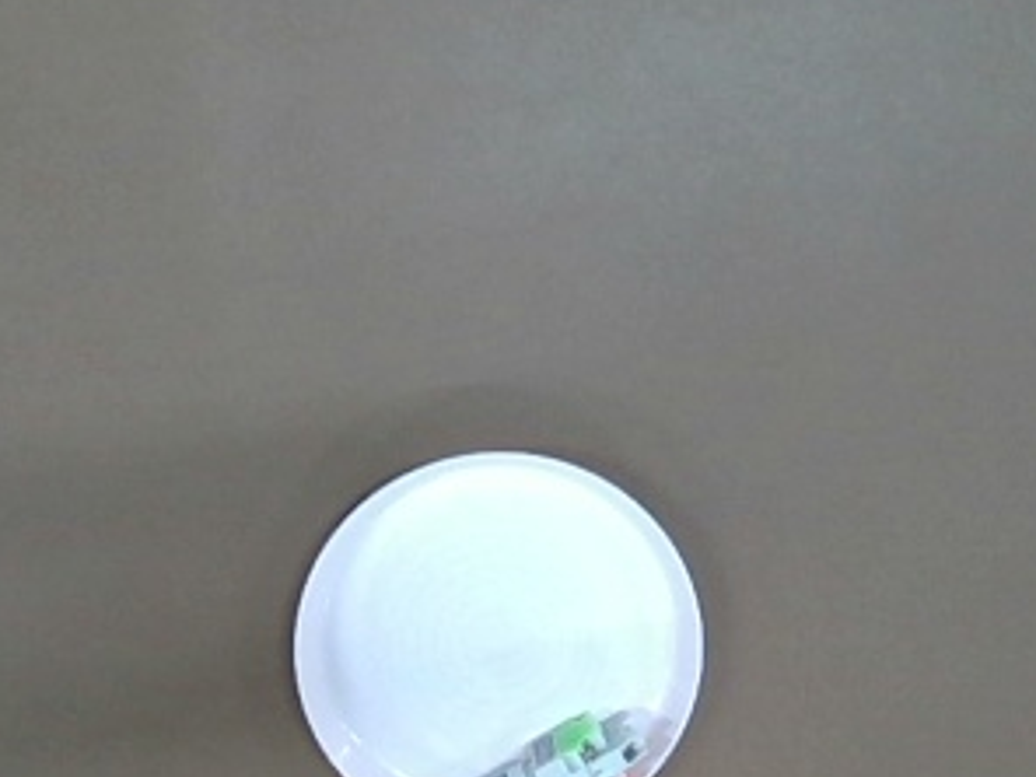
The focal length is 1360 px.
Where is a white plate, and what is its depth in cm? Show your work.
Position in the image: (495, 600)
Endpoints: (295, 649), (701, 649)
Span in pixels = 701 - 295 = 406 px
Physical span ~ 18.5 cm
Depth = focal length * physical span / span in pixels = 1360 * 18.5 / 406 = 62.0 cm
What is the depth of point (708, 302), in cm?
60.0
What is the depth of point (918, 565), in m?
0.62
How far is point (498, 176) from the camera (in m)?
0.59
